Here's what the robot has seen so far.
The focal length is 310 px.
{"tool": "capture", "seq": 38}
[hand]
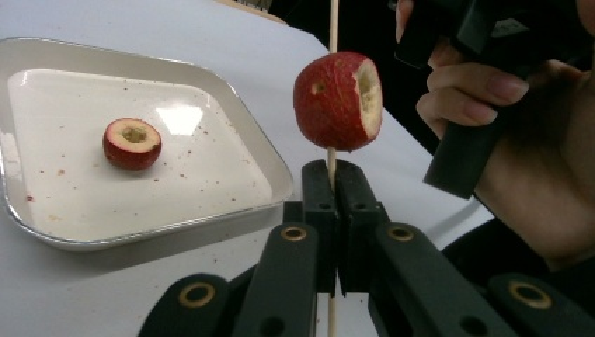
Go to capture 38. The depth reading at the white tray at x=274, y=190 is 219 millimetres.
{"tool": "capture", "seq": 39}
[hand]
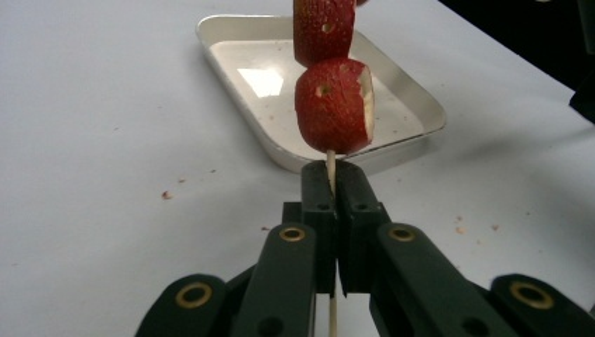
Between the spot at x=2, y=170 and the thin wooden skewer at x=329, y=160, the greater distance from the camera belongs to the spot at x=2, y=170.
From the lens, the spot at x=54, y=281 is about 105 millimetres away.
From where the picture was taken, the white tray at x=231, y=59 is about 220 millimetres away.
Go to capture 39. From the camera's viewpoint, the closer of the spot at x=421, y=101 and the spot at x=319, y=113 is the spot at x=319, y=113.
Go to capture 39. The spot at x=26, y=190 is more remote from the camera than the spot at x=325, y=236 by 45 millimetres.
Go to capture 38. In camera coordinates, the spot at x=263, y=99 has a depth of 318 millimetres.
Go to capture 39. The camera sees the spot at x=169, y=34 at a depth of 223 millimetres.
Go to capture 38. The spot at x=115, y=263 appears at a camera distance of 138 millimetres.
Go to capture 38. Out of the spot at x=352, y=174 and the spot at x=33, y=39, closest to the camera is the spot at x=352, y=174.
